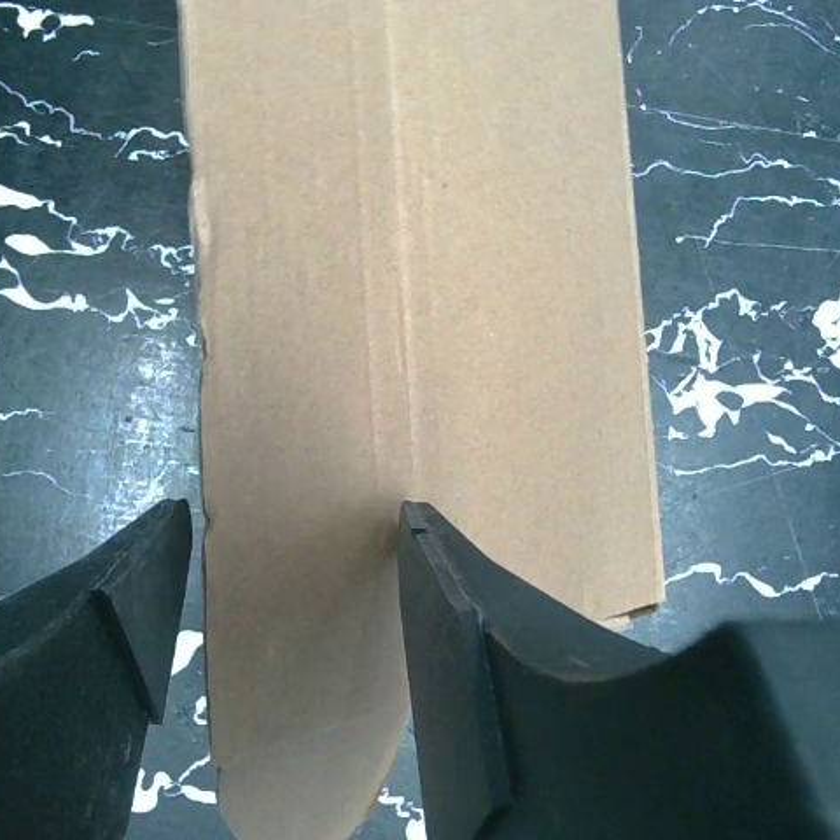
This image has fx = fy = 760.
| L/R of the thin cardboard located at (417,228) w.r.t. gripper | right |
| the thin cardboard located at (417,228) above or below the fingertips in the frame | above |
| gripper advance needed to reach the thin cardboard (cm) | 6 |
